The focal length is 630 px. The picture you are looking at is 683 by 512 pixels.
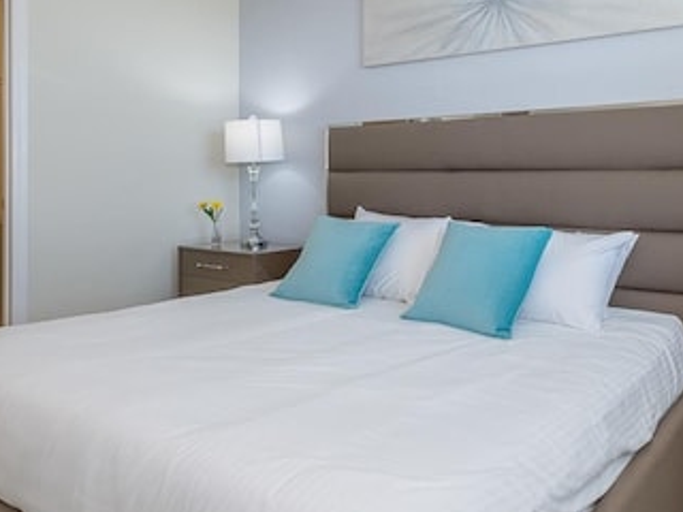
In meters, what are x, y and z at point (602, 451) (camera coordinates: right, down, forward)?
(0.62, 0.46, 1.47)

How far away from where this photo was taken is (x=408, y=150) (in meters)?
3.37

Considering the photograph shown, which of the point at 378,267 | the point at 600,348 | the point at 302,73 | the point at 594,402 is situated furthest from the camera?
the point at 302,73

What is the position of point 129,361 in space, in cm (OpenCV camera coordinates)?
(-58, 28, 193)

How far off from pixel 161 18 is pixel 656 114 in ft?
10.2

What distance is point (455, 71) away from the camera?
10.6ft

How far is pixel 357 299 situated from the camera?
2.72m

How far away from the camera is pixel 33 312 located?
3752mm

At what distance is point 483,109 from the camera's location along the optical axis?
3142 mm

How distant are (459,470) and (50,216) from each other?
3239 millimetres

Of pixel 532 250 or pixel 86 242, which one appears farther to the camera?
pixel 86 242

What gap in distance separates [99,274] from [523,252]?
2.73m

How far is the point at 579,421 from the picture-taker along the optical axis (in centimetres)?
145

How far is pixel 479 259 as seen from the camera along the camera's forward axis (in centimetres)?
229

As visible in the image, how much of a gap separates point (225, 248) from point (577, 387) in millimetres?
2784

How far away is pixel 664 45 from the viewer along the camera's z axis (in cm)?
250

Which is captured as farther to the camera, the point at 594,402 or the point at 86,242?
the point at 86,242

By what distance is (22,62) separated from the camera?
3.57 metres

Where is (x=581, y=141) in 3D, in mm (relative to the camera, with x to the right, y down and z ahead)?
(1095, -517, 2685)

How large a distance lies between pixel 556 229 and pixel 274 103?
7.49ft

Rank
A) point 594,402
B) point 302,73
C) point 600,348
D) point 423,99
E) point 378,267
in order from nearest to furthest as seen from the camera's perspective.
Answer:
point 594,402, point 600,348, point 378,267, point 423,99, point 302,73

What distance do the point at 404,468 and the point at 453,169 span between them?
87.2 inches

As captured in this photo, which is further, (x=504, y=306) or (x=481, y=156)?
(x=481, y=156)
